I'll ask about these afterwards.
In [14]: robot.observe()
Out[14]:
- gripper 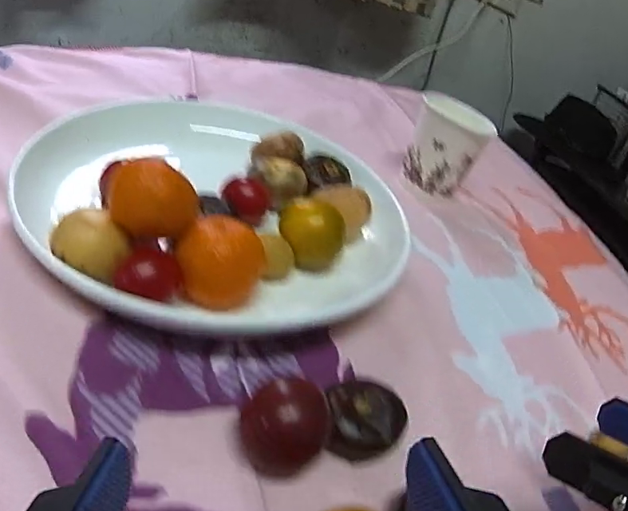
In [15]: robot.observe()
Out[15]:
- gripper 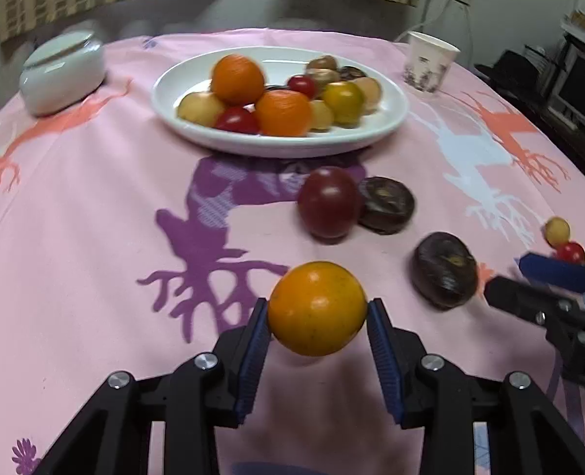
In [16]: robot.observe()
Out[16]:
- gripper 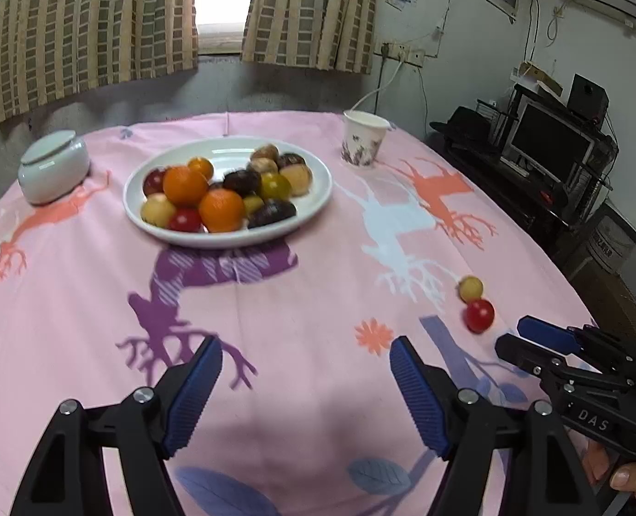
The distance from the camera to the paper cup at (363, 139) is 390 millimetres.
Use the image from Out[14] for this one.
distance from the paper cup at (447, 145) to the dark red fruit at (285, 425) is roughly 296 millimetres
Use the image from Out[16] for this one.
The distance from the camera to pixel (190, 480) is 119 millimetres.
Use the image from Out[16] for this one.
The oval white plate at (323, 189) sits 324 millimetres from the camera.
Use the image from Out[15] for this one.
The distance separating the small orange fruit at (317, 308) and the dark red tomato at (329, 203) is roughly 75 millimetres.
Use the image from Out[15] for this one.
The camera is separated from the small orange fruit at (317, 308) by 100 millimetres.
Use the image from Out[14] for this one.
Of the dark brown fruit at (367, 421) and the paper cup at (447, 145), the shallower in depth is the dark brown fruit.
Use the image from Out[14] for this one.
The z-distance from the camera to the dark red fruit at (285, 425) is 177 millimetres.
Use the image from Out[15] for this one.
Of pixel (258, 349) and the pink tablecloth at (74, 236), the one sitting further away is the pink tablecloth at (74, 236).
